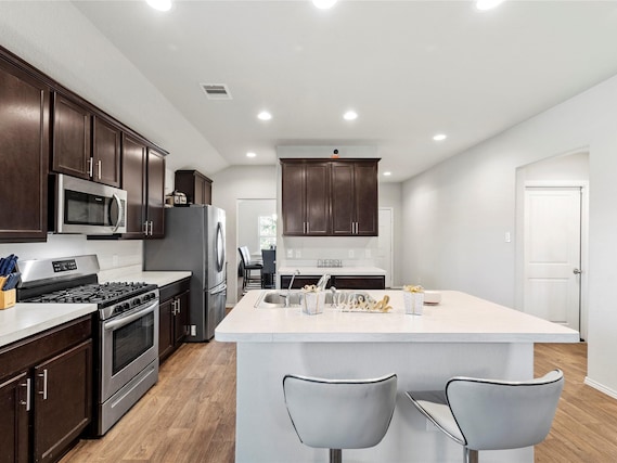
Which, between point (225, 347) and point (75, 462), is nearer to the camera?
point (75, 462)

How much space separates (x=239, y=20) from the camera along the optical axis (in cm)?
214

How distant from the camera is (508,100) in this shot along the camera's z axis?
3.45 meters

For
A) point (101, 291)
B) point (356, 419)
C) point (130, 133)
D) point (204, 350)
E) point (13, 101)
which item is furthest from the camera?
point (204, 350)

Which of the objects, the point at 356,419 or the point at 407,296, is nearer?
the point at 356,419

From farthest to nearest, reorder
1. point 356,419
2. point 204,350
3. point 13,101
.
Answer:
point 204,350 > point 13,101 > point 356,419

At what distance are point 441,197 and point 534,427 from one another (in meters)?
5.28

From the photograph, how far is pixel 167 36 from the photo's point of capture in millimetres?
2284

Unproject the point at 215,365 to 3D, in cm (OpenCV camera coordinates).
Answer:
(-97, 140, 364)

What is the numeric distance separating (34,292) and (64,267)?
400mm

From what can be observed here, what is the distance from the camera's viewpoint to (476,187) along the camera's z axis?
5102mm

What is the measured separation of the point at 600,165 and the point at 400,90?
183cm

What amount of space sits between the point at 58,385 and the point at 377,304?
187cm

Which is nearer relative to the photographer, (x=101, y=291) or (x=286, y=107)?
(x=101, y=291)

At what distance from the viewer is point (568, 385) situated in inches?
128

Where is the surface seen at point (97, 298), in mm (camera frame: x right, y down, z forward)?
(-1438, 457, 2340)

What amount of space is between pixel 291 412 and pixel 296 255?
3.75 m

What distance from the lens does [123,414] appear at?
2515 mm

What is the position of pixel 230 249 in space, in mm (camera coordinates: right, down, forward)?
(-1417, 335, 6324)

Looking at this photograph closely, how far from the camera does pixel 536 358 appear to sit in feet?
12.9

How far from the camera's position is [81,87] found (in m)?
2.53

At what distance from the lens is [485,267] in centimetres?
484

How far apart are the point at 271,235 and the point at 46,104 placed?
889 centimetres
